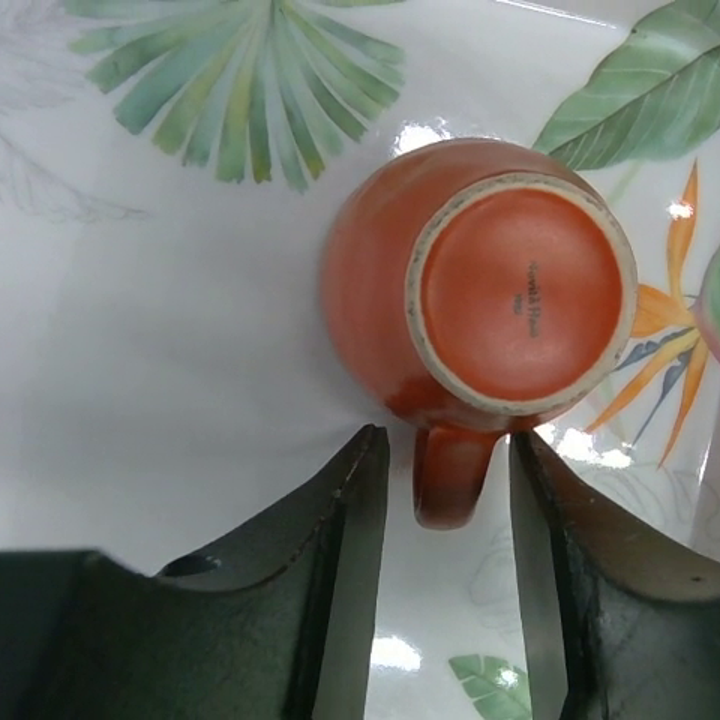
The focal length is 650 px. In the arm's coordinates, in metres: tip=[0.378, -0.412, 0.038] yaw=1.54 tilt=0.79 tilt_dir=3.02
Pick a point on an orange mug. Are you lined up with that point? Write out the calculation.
Orange mug: pixel (477, 266)
Going straight down, the gripper lands at: (447, 444)
Gap right in the picture ≈ 0.000 m
Gap up in the picture ≈ 0.038 m
Picture right, in the arm's axes = (cos(yaw), sin(yaw)) = (cos(1.54), sin(1.54)) = (0.031, 1.000)
Picture up, in the arm's axes = (-sin(yaw), cos(yaw)) = (-1.000, 0.031)
Move = gap right × picture right + gap up × picture up = 0.000 × (0.031, 1.000) + 0.038 × (-1.000, 0.031) = (-0.038, 0.001) m
New position = tip + move = (0.378, -0.412) + (-0.038, 0.001) = (0.340, -0.411) m
Length of the move = √((-0.038)² + 0.001²) = 0.038 m
Lined up (within 0.02 m)? 0.038 ≥ 0.02, so no
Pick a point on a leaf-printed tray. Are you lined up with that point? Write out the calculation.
Leaf-printed tray: pixel (89, 158)
Going straight down, the gripper lands at: (447, 444)
Gap right in the picture ≈ -0.078 m
Gap up in the picture ≈ 0.064 m
Picture right, in the arm's axes = (cos(yaw), sin(yaw)) = (cos(1.54), sin(1.54)) = (0.031, 1.000)
Picture up, in the arm's axes = (-sin(yaw), cos(yaw)) = (-1.000, 0.031)
Move = gap right × picture right + gap up × picture up = -0.078 × (0.031, 1.000) + 0.064 × (-1.000, 0.031) = (-0.066, -0.076) m
New position = tip + move = (0.378, -0.412) + (-0.066, -0.076) = (0.312, -0.488) m
Length of the move = √((-0.066)² + (-0.076)²) = 0.101 m
Lined up (within 0.02 m)? 0.101 ≥ 0.02, so no
